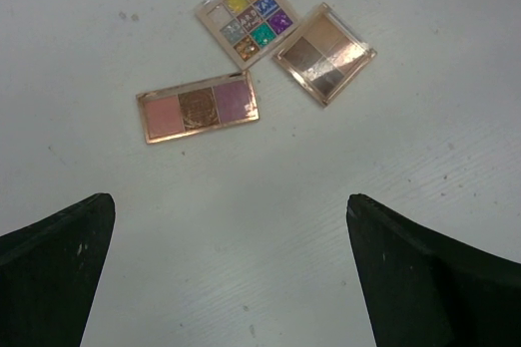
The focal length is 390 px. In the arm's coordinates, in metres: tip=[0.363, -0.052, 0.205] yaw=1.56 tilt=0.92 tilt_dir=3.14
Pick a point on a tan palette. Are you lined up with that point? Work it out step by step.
Tan palette: at (324, 55)
Spot straight below the gripper: (241, 184)
Gap right in the picture ≈ 0.076 m
Gap up in the picture ≈ 0.116 m
Picture right, in the arm's axes = (cos(yaw), sin(yaw)) = (cos(1.56), sin(1.56)) = (0.011, 1.000)
Picture up, in the arm's axes = (-sin(yaw), cos(yaw)) = (-1.000, 0.011)
Move = gap right × picture right + gap up × picture up = 0.076 × (0.011, 1.000) + 0.116 × (-1.000, 0.011) = (-0.115, 0.077) m
Goal = tip + move = (0.363, -0.052) + (-0.115, 0.077) = (0.248, 0.025) m
Length of the move = √((-0.115)² + 0.077²) = 0.138 m
Lined up (within 0.02 m)? 0.138 ≥ 0.02, so no
